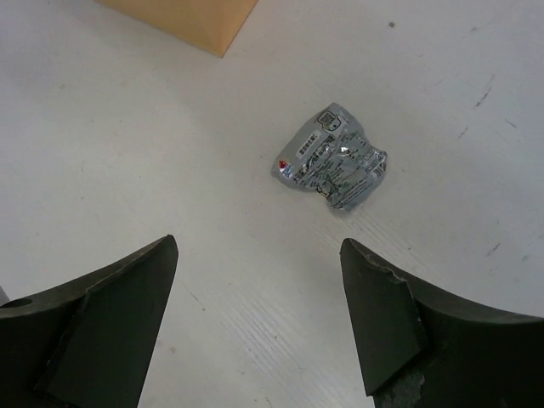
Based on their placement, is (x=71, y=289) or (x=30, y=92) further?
(x=30, y=92)

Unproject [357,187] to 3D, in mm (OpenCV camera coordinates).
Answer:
(73, -18, 284)

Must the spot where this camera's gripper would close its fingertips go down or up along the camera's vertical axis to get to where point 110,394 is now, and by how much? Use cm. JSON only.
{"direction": "down", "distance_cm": 3.4}

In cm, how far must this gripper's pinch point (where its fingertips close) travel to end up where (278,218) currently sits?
16.2

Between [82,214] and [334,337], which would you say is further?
[82,214]

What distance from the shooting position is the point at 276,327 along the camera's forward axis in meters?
0.293

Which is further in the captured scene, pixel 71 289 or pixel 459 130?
pixel 459 130

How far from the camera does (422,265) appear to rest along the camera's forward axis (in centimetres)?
27.8

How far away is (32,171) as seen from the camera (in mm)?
380

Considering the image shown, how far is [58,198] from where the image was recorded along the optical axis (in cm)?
36.6

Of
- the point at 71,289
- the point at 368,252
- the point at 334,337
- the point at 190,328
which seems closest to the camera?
the point at 71,289

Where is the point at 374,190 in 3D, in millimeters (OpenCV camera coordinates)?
(91, -16, 297)

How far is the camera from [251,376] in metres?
0.290

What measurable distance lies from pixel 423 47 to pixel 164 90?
10.51 inches

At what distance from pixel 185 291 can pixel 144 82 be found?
236 mm

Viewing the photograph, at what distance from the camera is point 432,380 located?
6.7cm

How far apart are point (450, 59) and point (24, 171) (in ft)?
1.539

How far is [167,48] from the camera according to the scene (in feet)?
1.218

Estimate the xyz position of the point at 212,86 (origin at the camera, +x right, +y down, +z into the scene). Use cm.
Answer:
(-6.3, -13.0, 35.0)

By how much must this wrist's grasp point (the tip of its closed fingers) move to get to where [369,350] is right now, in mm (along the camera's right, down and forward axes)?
(38, 30, -41)

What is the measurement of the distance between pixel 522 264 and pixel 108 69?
45.8 cm

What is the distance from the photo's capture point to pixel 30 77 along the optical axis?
407mm

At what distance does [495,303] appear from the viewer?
0.262 meters

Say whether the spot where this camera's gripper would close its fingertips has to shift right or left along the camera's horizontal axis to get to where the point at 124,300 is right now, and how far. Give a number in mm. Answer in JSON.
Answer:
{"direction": "left", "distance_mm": 37}

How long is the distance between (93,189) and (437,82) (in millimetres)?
363

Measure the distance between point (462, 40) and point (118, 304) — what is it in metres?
0.356

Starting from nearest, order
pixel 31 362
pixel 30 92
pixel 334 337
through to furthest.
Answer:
pixel 31 362 → pixel 334 337 → pixel 30 92
